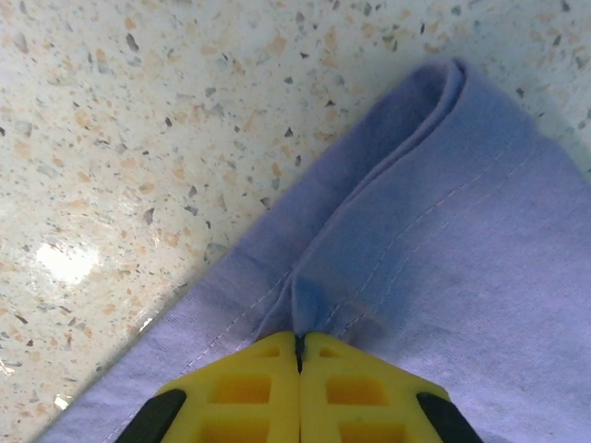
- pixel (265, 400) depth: 0.071 m
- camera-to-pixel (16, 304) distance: 0.092 m
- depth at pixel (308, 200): 0.086 m
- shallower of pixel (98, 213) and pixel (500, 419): pixel (98, 213)
